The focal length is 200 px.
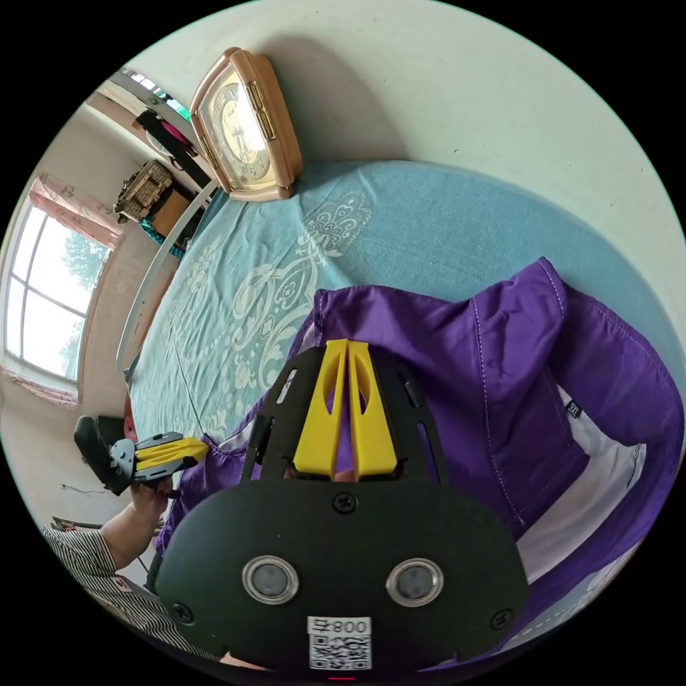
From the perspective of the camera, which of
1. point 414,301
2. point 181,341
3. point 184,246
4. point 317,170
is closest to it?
point 414,301

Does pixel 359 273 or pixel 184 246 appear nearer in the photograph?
pixel 359 273

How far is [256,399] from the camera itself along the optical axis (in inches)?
7.53

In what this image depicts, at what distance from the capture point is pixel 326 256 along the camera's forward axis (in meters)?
0.193

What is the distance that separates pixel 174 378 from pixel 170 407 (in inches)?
2.20

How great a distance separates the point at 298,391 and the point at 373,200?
21.9cm

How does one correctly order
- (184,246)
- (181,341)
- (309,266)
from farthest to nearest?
(184,246), (181,341), (309,266)

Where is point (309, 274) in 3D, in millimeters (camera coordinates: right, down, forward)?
(-38, -77, 199)

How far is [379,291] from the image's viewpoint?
137 mm

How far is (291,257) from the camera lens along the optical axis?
0.718 ft

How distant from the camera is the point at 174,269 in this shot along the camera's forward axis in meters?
1.518

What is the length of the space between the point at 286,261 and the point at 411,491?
243 millimetres

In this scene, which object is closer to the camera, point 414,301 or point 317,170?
point 414,301

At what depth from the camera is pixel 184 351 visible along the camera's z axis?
28.8 cm

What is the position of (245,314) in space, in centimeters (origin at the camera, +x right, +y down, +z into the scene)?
(-12.6, -4.3, 23.1)

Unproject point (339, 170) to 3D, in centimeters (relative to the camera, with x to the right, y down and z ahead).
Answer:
(-0.8, -26.6, 22.9)

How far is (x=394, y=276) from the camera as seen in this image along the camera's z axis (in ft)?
0.517

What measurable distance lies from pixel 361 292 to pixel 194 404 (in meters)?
0.283

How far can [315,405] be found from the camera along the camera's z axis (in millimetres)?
79

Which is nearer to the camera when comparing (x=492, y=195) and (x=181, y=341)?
(x=492, y=195)

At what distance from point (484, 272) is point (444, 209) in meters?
0.079

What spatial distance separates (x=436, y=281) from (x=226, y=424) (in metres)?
0.262

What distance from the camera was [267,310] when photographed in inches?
8.43
